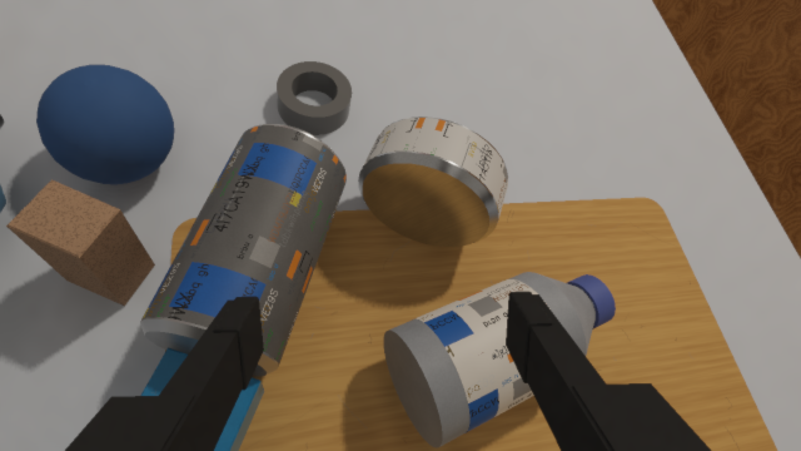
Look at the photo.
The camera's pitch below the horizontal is 59°.
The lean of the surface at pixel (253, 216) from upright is 89°.
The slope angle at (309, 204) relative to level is 42°.
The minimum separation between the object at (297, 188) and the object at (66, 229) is 23 mm.
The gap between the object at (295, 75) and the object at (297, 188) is 46 mm.
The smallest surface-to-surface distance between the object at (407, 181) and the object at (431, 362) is 28 mm.
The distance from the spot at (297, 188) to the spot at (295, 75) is 131 mm.
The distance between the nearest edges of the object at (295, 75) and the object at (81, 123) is 70 mm.
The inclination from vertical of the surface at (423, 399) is 0°.
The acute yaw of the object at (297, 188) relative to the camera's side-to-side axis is 76°.
